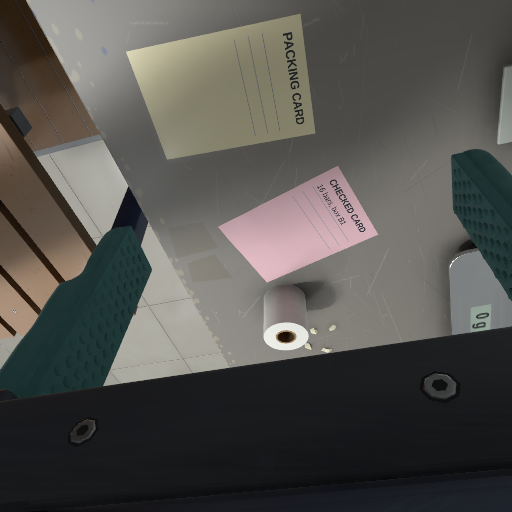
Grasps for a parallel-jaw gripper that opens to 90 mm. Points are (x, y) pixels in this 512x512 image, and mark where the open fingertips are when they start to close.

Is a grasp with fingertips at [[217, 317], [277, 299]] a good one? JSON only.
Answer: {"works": false, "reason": "finger_hits_object"}

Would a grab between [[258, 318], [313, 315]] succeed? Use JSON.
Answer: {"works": true}

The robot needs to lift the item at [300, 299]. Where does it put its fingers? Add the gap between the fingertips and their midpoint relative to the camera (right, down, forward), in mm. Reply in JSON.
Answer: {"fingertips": [[255, 317], [316, 315]], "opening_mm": 76, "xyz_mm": [37, 76, 560]}

